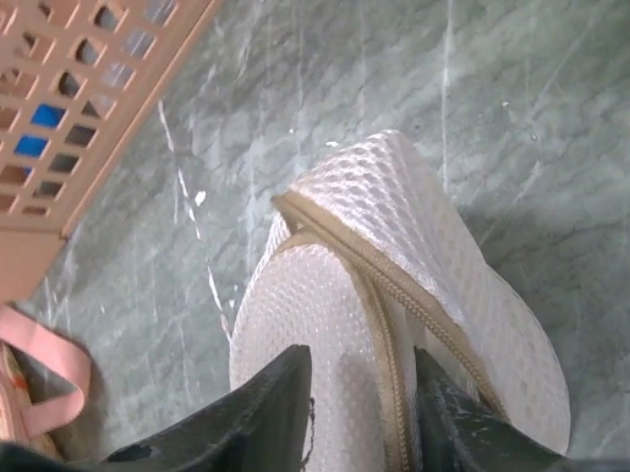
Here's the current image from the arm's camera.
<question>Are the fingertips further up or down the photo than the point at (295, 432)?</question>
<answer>Up</answer>
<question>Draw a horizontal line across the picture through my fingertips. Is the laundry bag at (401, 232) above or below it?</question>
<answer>Above</answer>
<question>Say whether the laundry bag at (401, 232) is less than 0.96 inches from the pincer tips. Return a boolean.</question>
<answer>False</answer>
